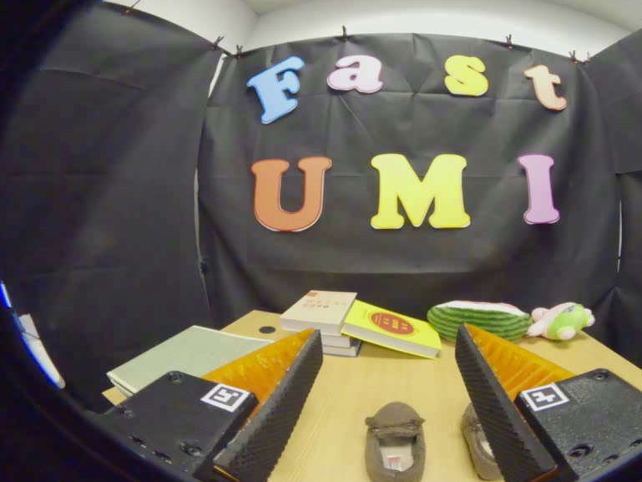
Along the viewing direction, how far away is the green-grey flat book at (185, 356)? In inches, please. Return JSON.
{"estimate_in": 16.8}
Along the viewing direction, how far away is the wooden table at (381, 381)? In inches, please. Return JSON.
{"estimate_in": 20.3}
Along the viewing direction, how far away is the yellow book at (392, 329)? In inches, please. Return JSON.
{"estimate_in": 25.2}
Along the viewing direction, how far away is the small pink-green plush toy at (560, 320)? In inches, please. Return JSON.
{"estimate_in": 18.9}
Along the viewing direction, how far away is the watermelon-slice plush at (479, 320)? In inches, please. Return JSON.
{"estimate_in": 23.4}
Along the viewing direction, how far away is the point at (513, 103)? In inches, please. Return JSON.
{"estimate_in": 27.5}
